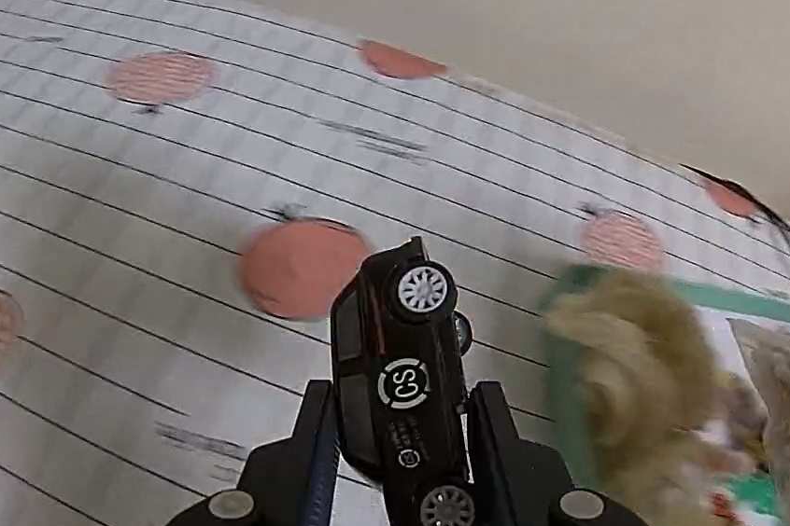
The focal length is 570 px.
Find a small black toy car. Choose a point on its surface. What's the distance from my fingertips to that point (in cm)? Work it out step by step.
Where the fingertips would meet: at (395, 399), depth ~ 13.1 cm
Small black toy car: at (402, 337), depth ~ 11.1 cm
Forward = object depth - fingertip depth = 11.1 - 13.1 = -2.0 cm
Right of the fingertips ~ 0.1 cm
Down from the fingertips ~ -1.8 cm
Straight-line distance = sqrt(forward**2 + right**2 + down**2) = sqrt((-2.0)**2 + 0.1**2 + (-1.8)**2) = 2.7 cm
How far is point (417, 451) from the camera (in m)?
0.10
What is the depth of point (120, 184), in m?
0.29
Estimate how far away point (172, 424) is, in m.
0.22
